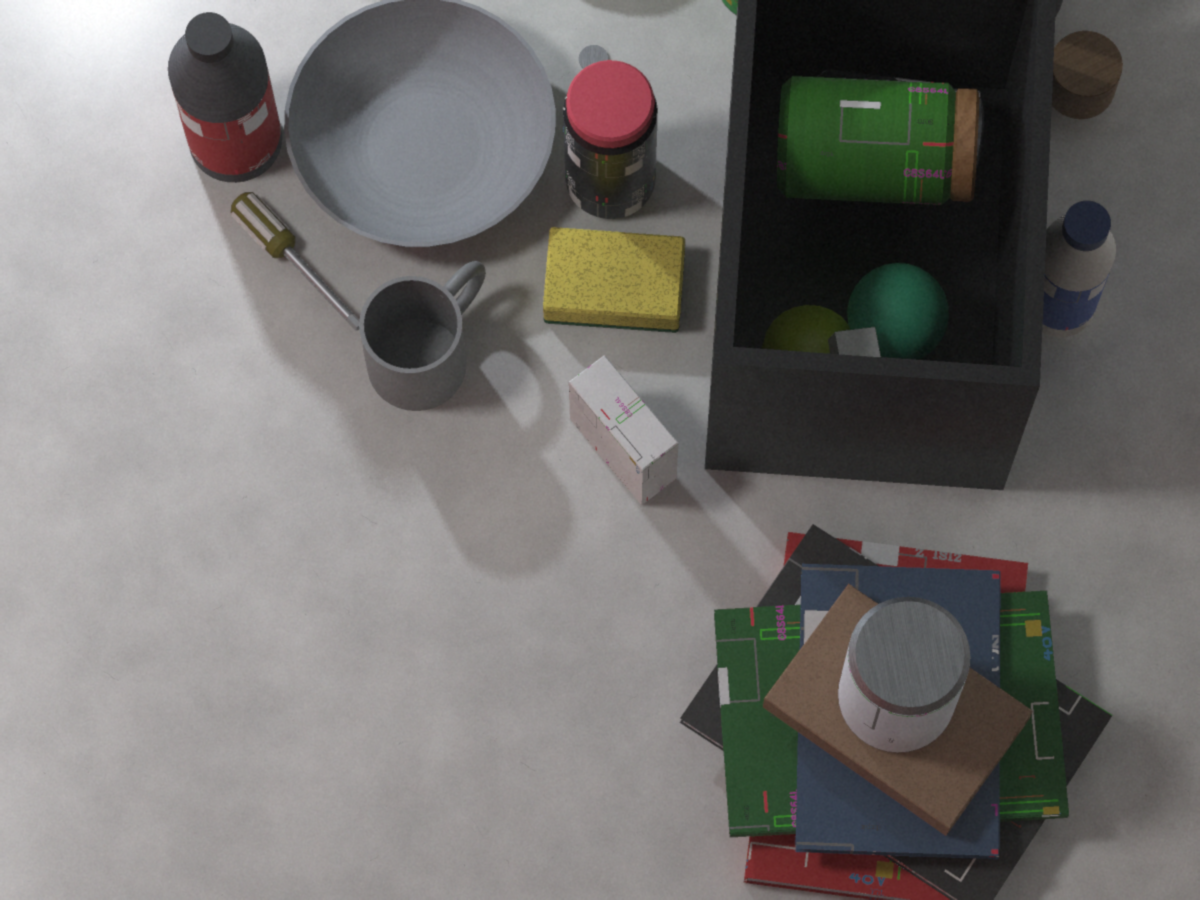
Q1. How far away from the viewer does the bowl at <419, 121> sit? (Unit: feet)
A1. 8.3 feet

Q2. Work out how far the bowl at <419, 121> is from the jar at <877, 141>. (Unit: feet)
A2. 1.2 feet

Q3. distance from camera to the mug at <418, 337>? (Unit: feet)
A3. 8.1 feet

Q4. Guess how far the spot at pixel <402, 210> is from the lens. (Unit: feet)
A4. 8.2 feet

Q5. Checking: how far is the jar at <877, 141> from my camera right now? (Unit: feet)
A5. 7.6 feet

